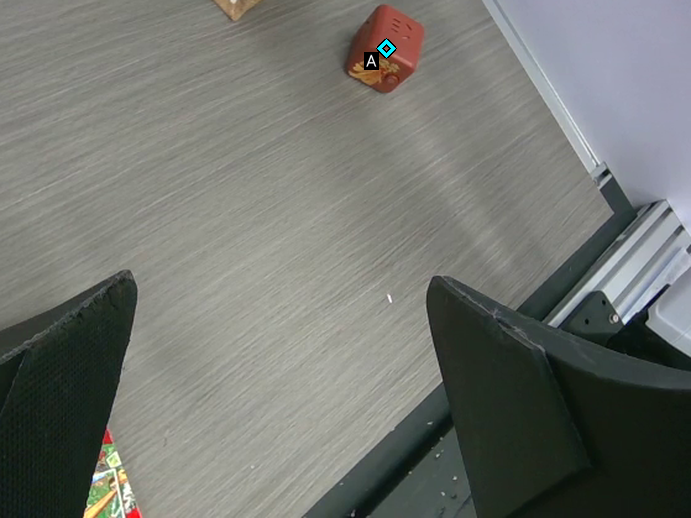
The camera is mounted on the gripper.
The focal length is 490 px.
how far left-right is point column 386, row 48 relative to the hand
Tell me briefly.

Close to 9.2 cm to the right.

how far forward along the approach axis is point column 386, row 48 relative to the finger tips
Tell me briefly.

Approx. 34.3 cm.

